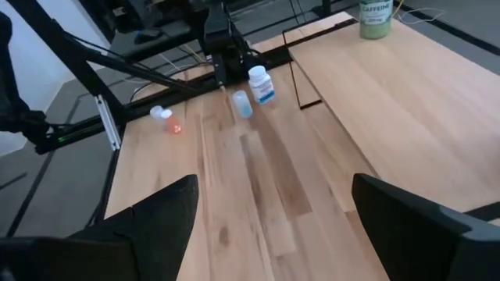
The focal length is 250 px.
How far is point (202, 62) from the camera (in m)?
0.898
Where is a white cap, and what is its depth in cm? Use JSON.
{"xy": [166, 114], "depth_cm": 60.5}
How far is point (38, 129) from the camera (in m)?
0.701
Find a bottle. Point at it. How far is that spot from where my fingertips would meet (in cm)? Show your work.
Where the fingertips would meet: pixel (279, 184), depth: about 10.9 cm
Bottle: pixel (261, 83), depth: about 58.1 cm
Ahead = object depth - fingertip depth = 58.1 - 10.9 = 47.2 cm
Right of the fingertips: about 0.5 cm
Down from the fingertips: about -15.2 cm
Straight-line distance = sqrt(ahead^2 + right^2 + down^2) = sqrt(47.2^2 + 0.5^2 + (-15.2)^2) = 49.6 cm
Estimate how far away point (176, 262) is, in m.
0.084
